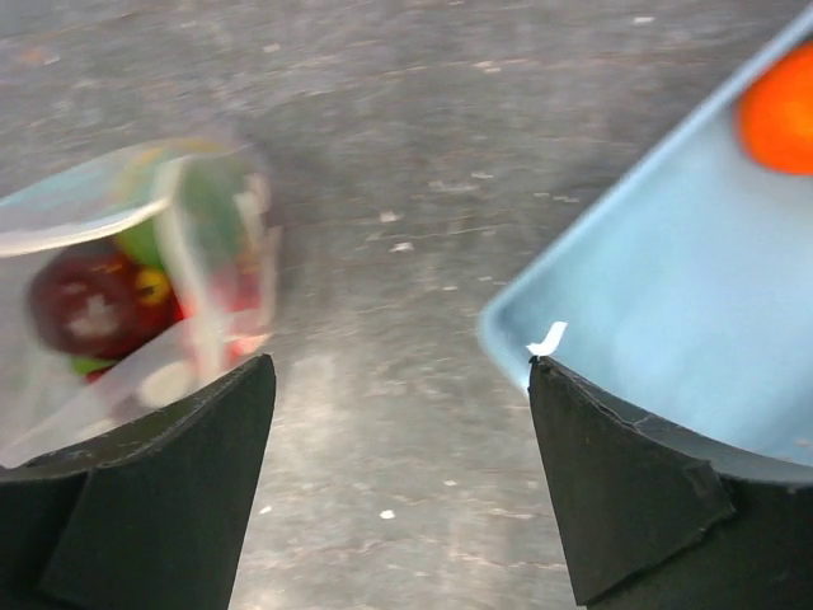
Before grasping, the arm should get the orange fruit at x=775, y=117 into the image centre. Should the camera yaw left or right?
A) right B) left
A
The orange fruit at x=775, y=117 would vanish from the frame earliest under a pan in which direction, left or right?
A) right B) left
B
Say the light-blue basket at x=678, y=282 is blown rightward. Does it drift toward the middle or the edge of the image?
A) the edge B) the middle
A
